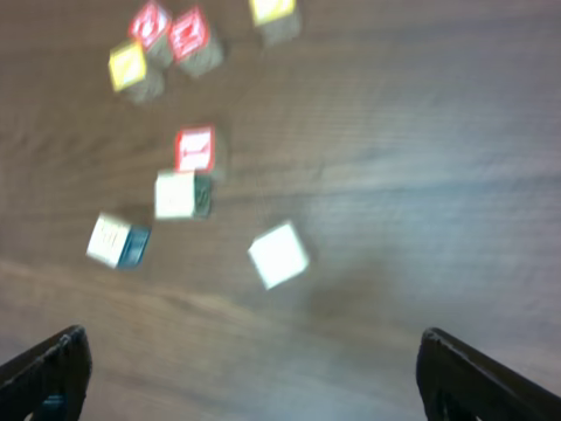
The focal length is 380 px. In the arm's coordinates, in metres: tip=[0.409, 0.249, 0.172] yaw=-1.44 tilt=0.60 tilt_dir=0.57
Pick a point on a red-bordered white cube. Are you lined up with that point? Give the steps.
Red-bordered white cube: pixel (191, 30)
Where the gripper would land, going straight down: (323, 284)
Gap right in the image ~ -0.092 m
Gap up in the image ~ 0.186 m
Image right, in the arm's axes = (cos(yaw), sin(yaw)) = (cos(-1.44), sin(-1.44)) = (0.130, -0.991)
Image up, in the arm's axes = (-sin(yaw), cos(yaw)) = (0.991, 0.130)
Move = gap right * image right + gap up * image up = -0.092 * (0.130, -0.991) + 0.186 * (0.991, 0.130) = (0.172, 0.115) m
New position = tip + move = (0.409, 0.249) + (0.172, 0.115) = (0.581, 0.364) m
Length of the move = sqrt(0.172**2 + 0.115**2) = 0.207 m
Lined up (within 0.02 m)? 0.207 >= 0.02, so no
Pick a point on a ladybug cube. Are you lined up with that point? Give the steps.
Ladybug cube: pixel (150, 28)
Where the gripper would land, going straight down: (323, 284)
Gap right in the image ~ -0.128 m
Gap up in the image ~ 0.195 m
Image right, in the arm's axes = (cos(yaw), sin(yaw)) = (cos(-1.44), sin(-1.44)) = (0.130, -0.991)
Image up, in the arm's axes = (-sin(yaw), cos(yaw)) = (0.991, 0.130)
Move = gap right * image right + gap up * image up = -0.128 * (0.130, -0.991) + 0.195 * (0.991, 0.130) = (0.177, 0.152) m
New position = tip + move = (0.409, 0.249) + (0.177, 0.152) = (0.586, 0.401) m
Length of the move = sqrt(0.177**2 + 0.152**2) = 0.233 m
Lined up (within 0.02 m)? 0.233 >= 0.02, so no
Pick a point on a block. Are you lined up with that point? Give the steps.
Block: pixel (118, 241)
Where the gripper would land, going straight down: (323, 284)
Gap right in the image ~ -0.149 m
Gap up in the image ~ 0.029 m
Image right, in the arm's axes = (cos(yaw), sin(yaw)) = (cos(-1.44), sin(-1.44)) = (0.130, -0.991)
Image up, in the arm's axes = (-sin(yaw), cos(yaw)) = (0.991, 0.130)
Move = gap right * image right + gap up * image up = -0.149 * (0.130, -0.991) + 0.029 * (0.991, 0.130) = (0.009, 0.151) m
New position = tip + move = (0.409, 0.249) + (0.009, 0.151) = (0.418, 0.400) m
Length of the move = sqrt(0.009**2 + 0.151**2) = 0.151 m
Lined up (within 0.02 m)? 0.151 >= 0.02, so no
